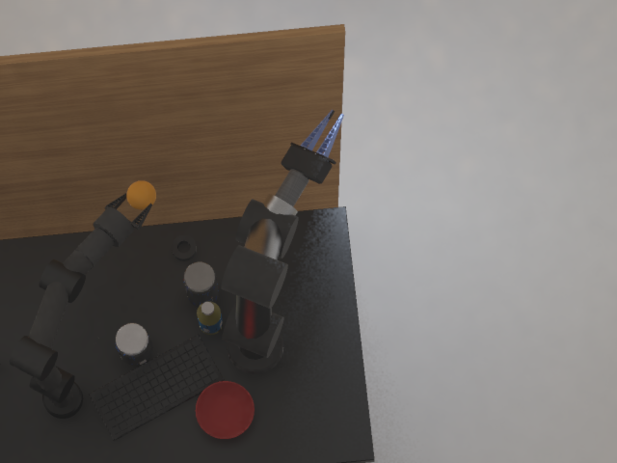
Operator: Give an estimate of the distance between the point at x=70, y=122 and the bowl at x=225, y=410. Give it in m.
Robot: 0.78
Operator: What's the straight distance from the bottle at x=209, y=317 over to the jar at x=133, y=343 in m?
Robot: 0.19
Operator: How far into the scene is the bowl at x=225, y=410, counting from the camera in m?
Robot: 4.08
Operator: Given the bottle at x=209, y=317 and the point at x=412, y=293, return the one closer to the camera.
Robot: bottle at x=209, y=317
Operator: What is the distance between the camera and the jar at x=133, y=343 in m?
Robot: 4.03
